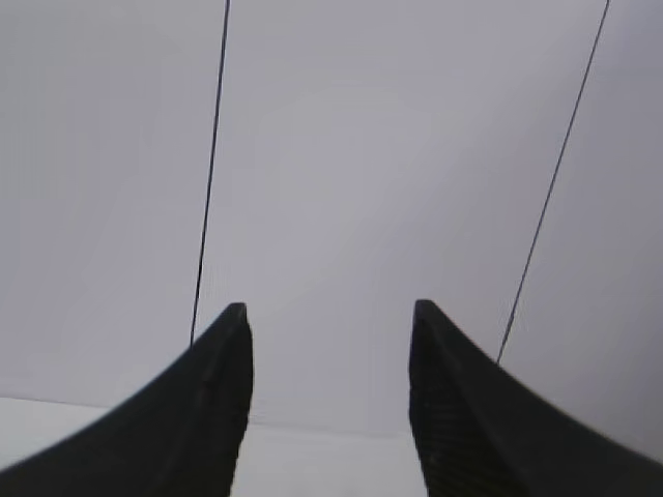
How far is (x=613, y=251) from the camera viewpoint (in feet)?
2.046

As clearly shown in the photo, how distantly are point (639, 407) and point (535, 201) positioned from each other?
1.121 feet

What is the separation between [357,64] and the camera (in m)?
0.540

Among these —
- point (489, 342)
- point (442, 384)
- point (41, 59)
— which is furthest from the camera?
point (489, 342)

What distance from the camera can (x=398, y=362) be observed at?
660mm

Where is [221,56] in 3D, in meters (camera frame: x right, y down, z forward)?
(-0.117, -0.181, 0.532)

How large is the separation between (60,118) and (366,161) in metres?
0.331

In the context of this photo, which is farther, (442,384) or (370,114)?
(370,114)

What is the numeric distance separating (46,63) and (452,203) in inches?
18.18

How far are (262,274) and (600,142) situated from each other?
41.9 cm

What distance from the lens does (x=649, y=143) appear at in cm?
58.4

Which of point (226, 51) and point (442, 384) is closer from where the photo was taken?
point (442, 384)

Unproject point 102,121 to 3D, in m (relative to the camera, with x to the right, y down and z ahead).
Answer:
(-0.248, -0.116, 0.548)

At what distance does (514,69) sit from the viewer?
552 mm

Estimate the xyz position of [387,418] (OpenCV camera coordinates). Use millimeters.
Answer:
(72, 254, 685)

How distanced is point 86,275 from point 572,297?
1.947 feet

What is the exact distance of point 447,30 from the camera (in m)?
0.535

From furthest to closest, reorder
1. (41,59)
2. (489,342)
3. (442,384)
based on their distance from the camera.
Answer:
(489,342), (41,59), (442,384)

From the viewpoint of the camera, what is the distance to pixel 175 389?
81 millimetres

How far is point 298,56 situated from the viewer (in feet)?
1.750

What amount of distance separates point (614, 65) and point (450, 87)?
181mm

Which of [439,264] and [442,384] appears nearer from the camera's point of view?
[442,384]

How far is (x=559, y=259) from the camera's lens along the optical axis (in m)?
0.625
